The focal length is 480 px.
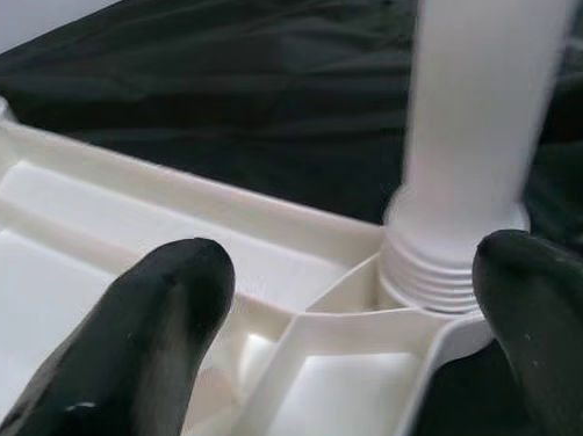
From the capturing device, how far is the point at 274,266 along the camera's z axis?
0.759ft

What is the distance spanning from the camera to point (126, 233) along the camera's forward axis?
0.832 ft

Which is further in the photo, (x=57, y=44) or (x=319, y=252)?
(x=57, y=44)

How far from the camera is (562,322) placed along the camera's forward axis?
6.9 centimetres

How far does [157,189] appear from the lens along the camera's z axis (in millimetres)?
265

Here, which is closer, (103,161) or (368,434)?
(368,434)

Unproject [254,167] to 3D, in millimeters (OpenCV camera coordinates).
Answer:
(-21, -30, 278)

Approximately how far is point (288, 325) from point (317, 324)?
0.039 ft

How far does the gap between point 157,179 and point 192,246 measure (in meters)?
0.180

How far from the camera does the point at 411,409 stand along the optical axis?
0.172 m

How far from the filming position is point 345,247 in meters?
0.222

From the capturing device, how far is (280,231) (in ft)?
0.777

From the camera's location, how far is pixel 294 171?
27.1 cm

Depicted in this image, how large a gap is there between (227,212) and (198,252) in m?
0.158

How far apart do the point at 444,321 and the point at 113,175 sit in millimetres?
200

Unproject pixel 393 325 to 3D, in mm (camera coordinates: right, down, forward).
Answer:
(40, 42, 186)

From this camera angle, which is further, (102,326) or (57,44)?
(57,44)
